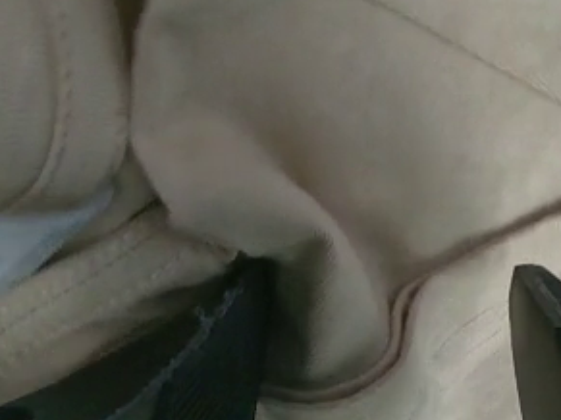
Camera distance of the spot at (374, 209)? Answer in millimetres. 142
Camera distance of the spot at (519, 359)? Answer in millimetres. 135
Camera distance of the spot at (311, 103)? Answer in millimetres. 132
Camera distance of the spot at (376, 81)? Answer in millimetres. 134
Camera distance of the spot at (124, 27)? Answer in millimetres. 126
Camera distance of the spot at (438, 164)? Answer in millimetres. 142
